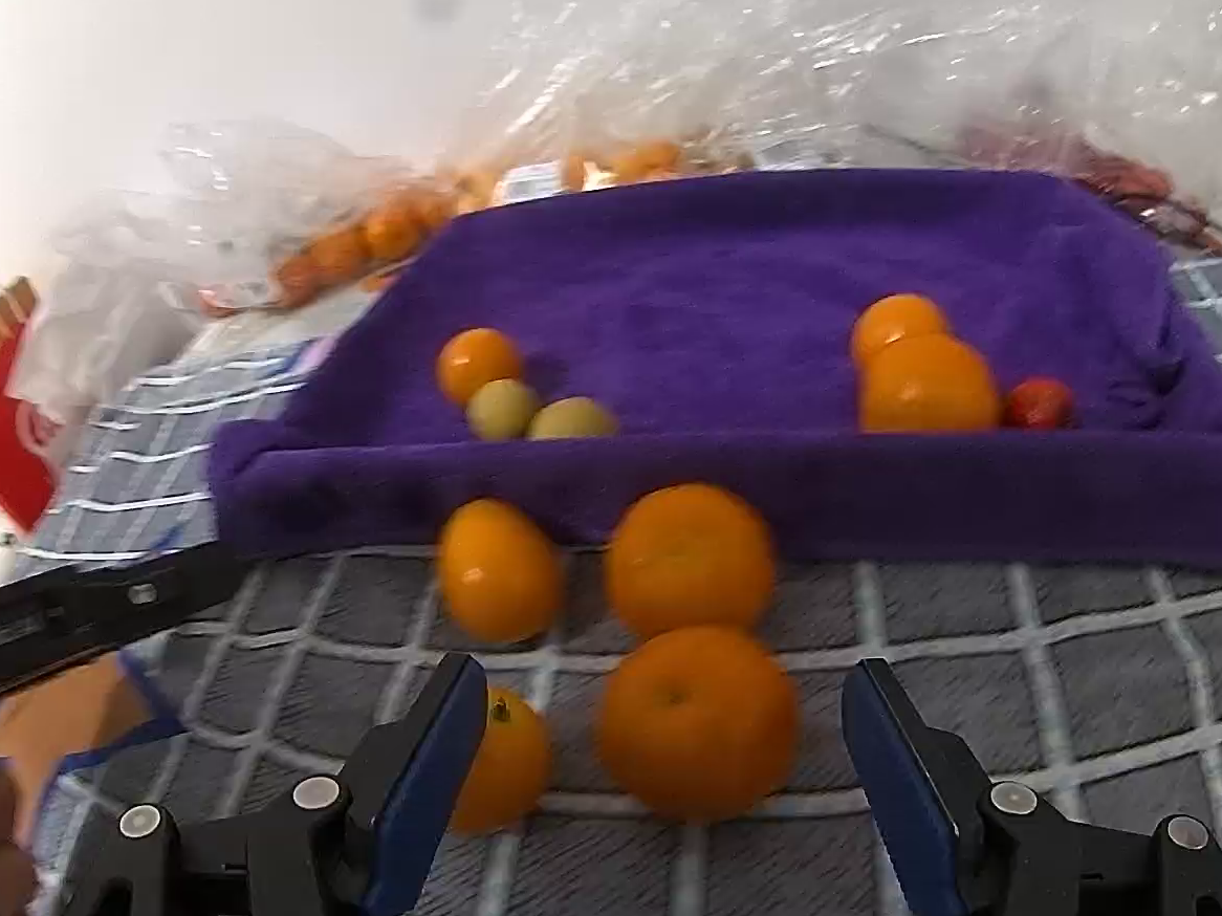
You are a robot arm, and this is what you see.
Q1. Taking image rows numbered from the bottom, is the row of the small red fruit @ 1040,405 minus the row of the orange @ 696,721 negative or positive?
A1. Positive

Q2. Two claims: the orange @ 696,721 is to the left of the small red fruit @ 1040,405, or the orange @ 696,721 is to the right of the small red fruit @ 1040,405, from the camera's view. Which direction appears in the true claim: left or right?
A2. Left

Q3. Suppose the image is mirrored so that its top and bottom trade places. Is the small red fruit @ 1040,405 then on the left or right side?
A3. Right

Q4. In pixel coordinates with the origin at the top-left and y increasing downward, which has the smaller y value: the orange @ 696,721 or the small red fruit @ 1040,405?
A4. The small red fruit

